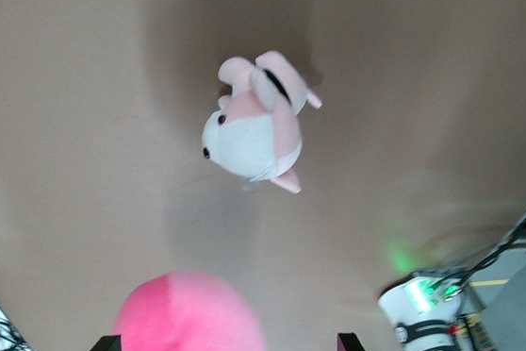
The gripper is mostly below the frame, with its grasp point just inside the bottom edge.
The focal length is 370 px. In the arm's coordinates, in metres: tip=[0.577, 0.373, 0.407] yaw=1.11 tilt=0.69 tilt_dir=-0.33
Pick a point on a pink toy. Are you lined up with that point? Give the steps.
Pink toy: at (253, 138)
Spot straight below the gripper: (205, 19)
Gap right in the picture ≈ 0.040 m
Gap up in the picture ≈ -0.071 m
Picture right, in the arm's axes = (cos(yaw), sin(yaw)) = (cos(1.11), sin(1.11)) = (0.445, 0.896)
Picture up, in the arm's axes = (-sin(yaw), cos(yaw)) = (-0.896, 0.445)
Move = gap right × picture right + gap up × picture up = 0.040 × (0.445, 0.896) + (-0.071) × (-0.896, 0.445) = (0.081, 0.004) m
New position = tip + move = (0.577, 0.373) + (0.081, 0.004) = (0.658, 0.377) m
Length of the move = √(0.081² + 0.004²) = 0.081 m
Lined up (within 0.02 m)? 0.081 ≥ 0.02, so no
